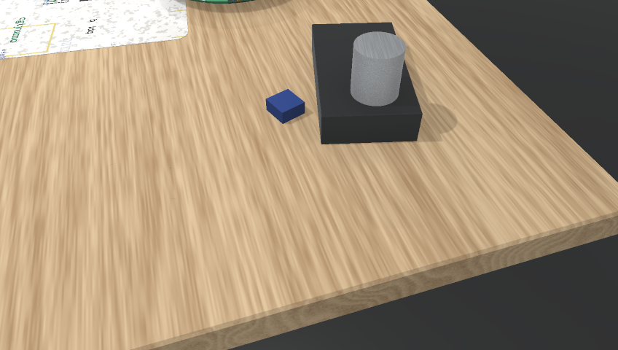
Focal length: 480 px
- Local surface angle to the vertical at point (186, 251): 90°
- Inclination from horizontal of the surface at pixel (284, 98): 0°
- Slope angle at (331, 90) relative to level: 0°
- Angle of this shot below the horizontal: 46°
